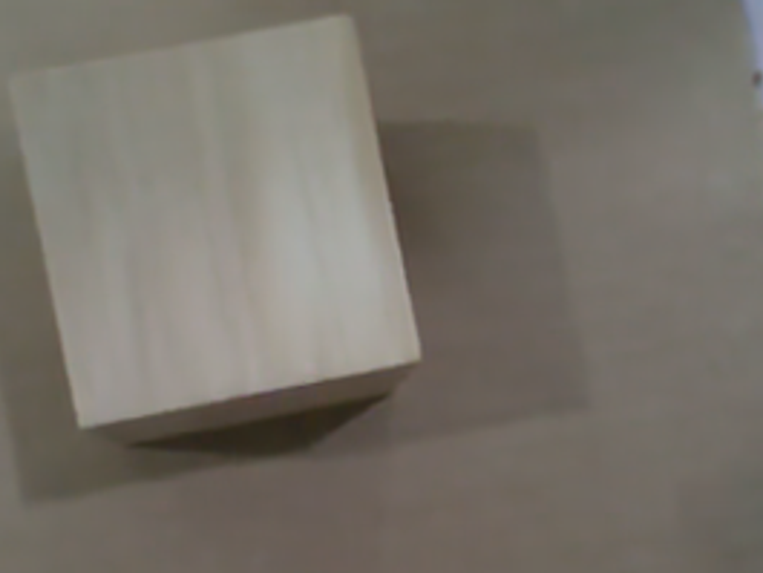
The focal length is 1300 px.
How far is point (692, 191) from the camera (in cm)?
28.3
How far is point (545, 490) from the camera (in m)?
0.280
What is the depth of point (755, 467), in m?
0.282
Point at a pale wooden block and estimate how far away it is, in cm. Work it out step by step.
Position in the image: (202, 142)
Edge pixels: (47, 264), (386, 196)
Apparent span = sqrt((386 - 47)**2 + (264 - 196)**2) = 346 px
True span ~ 5.8 cm
Distance = focal length * true span / apparent span = 1300 * 5.8 / 346 = 21.8 cm
